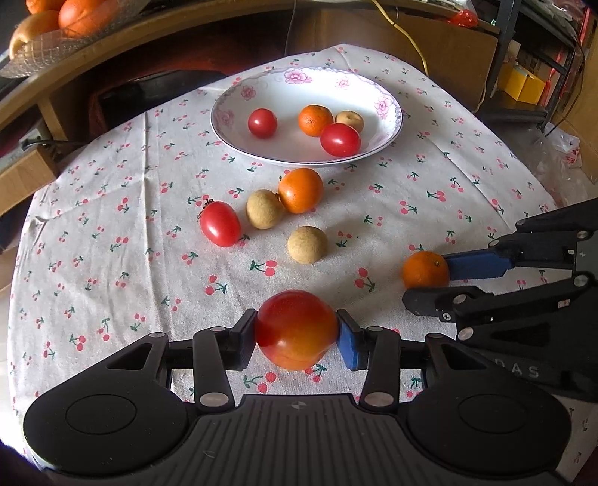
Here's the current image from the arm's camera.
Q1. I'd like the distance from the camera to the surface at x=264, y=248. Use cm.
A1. 19 cm

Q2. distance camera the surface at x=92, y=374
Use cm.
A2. 6 cm

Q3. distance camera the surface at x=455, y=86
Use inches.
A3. 17 in

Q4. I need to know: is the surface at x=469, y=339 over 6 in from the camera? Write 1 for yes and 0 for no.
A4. 0

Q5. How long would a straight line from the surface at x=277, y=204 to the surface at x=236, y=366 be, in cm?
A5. 12 cm

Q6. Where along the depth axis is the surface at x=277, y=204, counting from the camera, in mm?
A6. 185 mm

